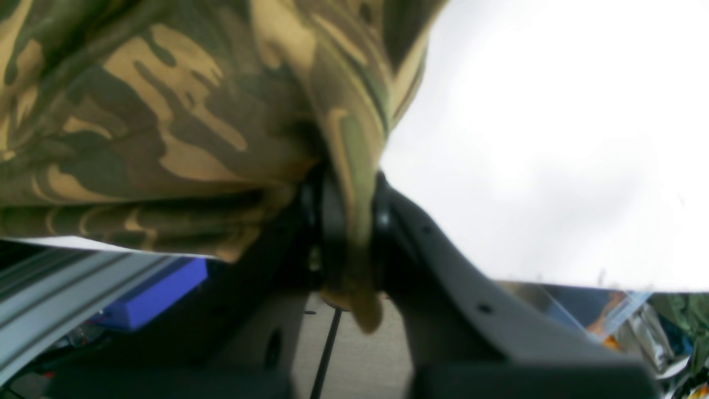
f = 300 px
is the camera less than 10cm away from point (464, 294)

yes

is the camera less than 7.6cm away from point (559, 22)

no

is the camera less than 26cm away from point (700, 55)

yes

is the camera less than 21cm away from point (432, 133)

yes

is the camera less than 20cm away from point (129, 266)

no

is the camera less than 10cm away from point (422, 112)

no

